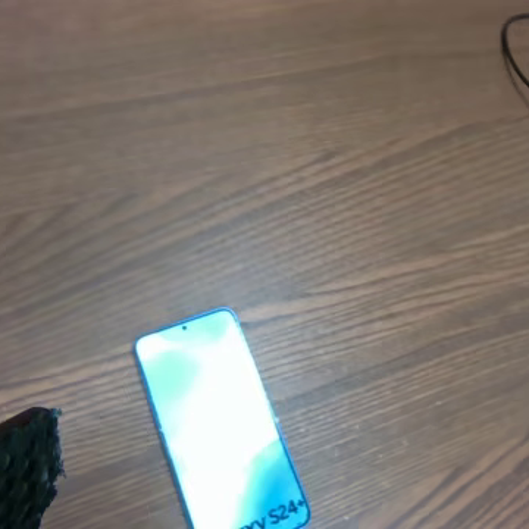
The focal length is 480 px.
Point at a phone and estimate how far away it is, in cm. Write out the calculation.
Location: (218, 419)
Edges: (167, 453), (274, 413)
Size in the image = sqrt((274 - 167)^2 + (453 - 413)^2) = 114 px
Actual size ≈ 7.6 cm
Depth = focal length * actual size / size in the image = 480 * 7.6 / 114 = 32.0 cm
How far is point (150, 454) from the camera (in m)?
0.316
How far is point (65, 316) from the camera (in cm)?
33.6
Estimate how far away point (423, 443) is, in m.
0.358
